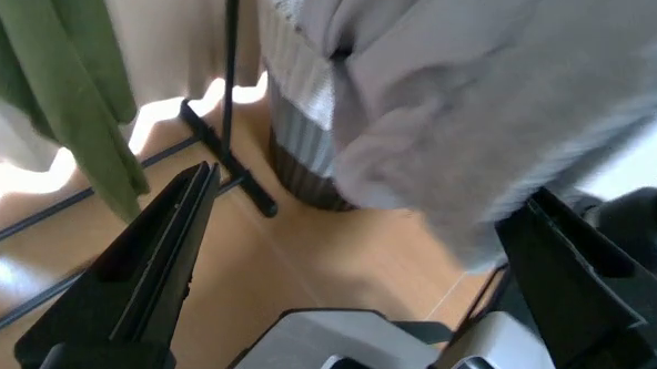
**Are the camera and pixel x=180, y=6 separated by more than 1.1 m? True or false?**
false

**Pixel x=397, y=279 closer than pixel x=179, y=42? True or false?**
false

**Based on this photo, what's the distance between pixel x=397, y=279 and pixel x=180, y=6 (metres)? Number only.**
0.812

**How far away from the viewer does pixel x=7, y=270 sit (metres)? Number only.**
0.703

**Please report the distance between the lens and pixel x=98, y=208. I need it in metres. Number only.**
0.810

**What's the distance from my viewpoint to pixel x=408, y=266 (metres)? Number only.**
0.973

**How far from the camera would you say pixel x=417, y=297 is (metres)? Number only.**
0.932

**Determine the distance from pixel x=408, y=266 to pixel x=417, y=297. I need it in metres. Number only.**
0.084

